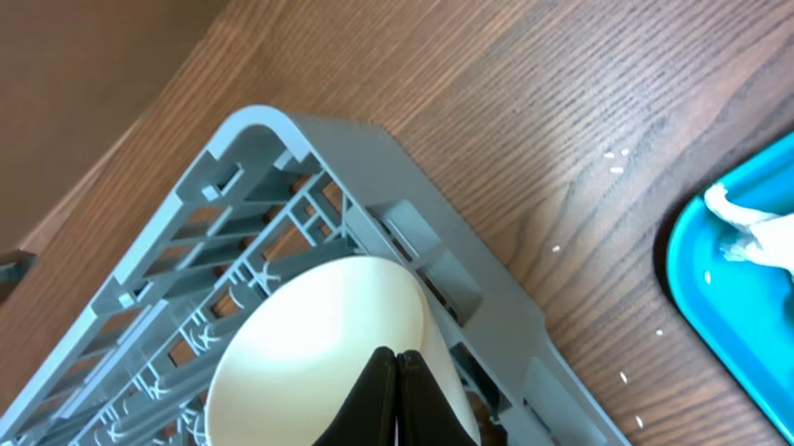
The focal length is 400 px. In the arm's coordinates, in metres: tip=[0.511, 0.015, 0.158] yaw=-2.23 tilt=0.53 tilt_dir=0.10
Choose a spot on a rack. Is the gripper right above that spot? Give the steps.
Rack: at (489, 304)
Where the gripper would land: (479, 277)
Error right in the image ≈ 0.007 m
Error up in the image ≈ -0.011 m
Image right, in the arm's axes = (cos(yaw), sin(yaw)) = (cos(-2.23), sin(-2.23)) = (-0.612, -0.790)
Image up, in the arm's axes = (-sin(yaw), cos(yaw)) = (0.790, -0.612)
Move = error right * image right + error up * image up = 0.007 * (-0.612, -0.790) + (-0.011) * (0.790, -0.612) = (-0.013, 0.001) m
Target = tip + move = (0.511, 0.015) + (-0.013, 0.001) = (0.498, 0.016) m
Distance to move = sqrt((-0.013)^2 + 0.001^2) = 0.013 m
Lined up (within 0.02 m)? 0.013 < 0.02, so yes
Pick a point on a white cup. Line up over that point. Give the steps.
White cup: at (315, 341)
Where the gripper would land: (479, 277)
Error right in the image ≈ -0.052 m
Error up in the image ≈ -0.018 m
Image right, in the arm's axes = (cos(yaw), sin(yaw)) = (cos(-2.23), sin(-2.23)) = (-0.612, -0.790)
Image up, in the arm's axes = (-sin(yaw), cos(yaw)) = (0.790, -0.612)
Move = error right * image right + error up * image up = -0.052 * (-0.612, -0.790) + (-0.018) * (0.790, -0.612) = (0.018, 0.052) m
Target = tip + move = (0.511, 0.015) + (0.018, 0.052) = (0.529, 0.067) m
Distance to move = sqrt(0.018^2 + 0.052^2) = 0.055 m
Lined up to begin with (within 0.02 m)? 0.055 >= 0.02, so no
